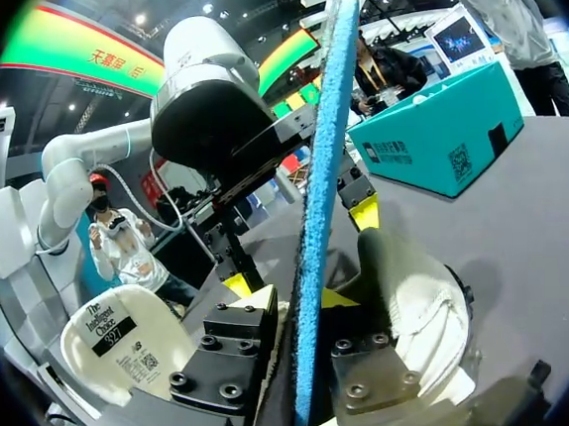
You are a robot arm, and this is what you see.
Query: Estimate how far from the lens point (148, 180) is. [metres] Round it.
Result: About 4.53m
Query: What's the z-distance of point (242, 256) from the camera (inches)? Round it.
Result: About 6in
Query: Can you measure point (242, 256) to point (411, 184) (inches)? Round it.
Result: About 13in
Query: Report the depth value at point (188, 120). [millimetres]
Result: About 101mm
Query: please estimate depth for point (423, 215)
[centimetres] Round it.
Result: About 25cm
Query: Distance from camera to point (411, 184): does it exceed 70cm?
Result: No
